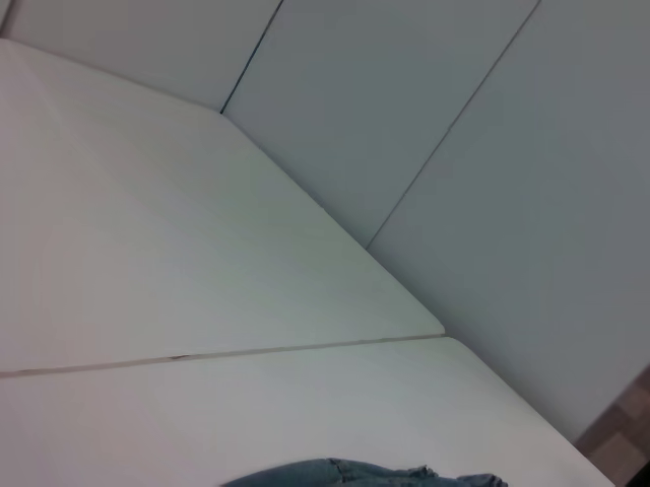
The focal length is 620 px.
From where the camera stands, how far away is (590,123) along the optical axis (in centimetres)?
77.5

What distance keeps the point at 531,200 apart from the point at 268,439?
52.7cm

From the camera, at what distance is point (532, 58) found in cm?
82.3

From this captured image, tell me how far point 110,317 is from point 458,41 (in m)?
0.657

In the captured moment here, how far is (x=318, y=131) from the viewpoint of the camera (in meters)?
1.016

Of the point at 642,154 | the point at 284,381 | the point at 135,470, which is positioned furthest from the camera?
the point at 642,154

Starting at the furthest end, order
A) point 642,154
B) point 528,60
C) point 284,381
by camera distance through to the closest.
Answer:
point 528,60
point 642,154
point 284,381

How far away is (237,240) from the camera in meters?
0.683

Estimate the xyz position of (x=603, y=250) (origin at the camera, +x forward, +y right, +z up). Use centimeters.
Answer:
(75.5, 34.5, -0.4)

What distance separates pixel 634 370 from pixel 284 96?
2.211ft

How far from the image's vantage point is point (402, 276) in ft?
2.972

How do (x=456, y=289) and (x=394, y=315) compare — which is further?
(x=456, y=289)

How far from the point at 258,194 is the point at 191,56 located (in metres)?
0.314

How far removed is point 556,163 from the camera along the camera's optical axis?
79.4 centimetres

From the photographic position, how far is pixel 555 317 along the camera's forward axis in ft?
2.559

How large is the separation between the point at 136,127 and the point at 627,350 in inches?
26.25

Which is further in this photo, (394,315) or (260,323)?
(394,315)

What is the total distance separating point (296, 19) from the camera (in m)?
1.056

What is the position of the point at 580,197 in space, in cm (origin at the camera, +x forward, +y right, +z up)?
(77.4, 32.5, 6.1)

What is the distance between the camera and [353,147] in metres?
0.974

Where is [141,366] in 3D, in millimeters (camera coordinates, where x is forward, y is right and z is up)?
(419, -119, -81)

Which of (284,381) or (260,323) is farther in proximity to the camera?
(260,323)

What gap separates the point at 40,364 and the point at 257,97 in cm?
80.1
